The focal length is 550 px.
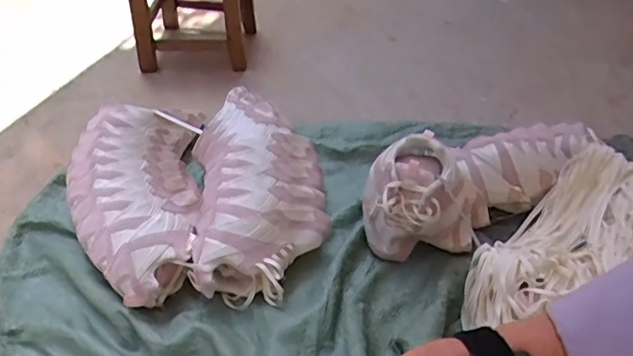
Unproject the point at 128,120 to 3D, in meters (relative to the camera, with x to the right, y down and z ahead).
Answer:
(-0.371, -0.113, 1.079)

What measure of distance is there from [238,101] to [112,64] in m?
0.611

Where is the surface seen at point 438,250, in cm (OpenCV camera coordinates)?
(22.3, 13.3, 100.3)

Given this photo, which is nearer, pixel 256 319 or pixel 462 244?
pixel 256 319

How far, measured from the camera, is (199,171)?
1.114 m

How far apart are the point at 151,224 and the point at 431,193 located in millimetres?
459

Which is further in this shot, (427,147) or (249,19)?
(249,19)

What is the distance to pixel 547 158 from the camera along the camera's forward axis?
3.445ft

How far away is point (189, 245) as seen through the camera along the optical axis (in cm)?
90.8

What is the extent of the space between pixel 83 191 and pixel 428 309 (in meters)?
0.625

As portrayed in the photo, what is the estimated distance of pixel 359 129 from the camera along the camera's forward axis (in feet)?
4.071

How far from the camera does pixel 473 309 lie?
85.0 cm

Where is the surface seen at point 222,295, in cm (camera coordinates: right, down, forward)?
(-16.0, 20.1, 93.6)

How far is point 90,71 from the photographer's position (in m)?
1.553

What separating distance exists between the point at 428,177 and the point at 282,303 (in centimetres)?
31.7

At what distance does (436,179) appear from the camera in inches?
35.81

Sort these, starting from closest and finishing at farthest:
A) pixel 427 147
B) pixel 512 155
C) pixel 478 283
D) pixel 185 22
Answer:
pixel 478 283, pixel 427 147, pixel 512 155, pixel 185 22

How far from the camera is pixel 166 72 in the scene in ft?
4.984

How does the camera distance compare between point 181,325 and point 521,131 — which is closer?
point 181,325

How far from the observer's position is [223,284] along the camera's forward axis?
0.927 m

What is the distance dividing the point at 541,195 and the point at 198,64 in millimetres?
953

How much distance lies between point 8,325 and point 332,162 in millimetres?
672

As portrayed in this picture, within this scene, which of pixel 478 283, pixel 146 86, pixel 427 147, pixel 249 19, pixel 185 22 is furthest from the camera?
pixel 185 22
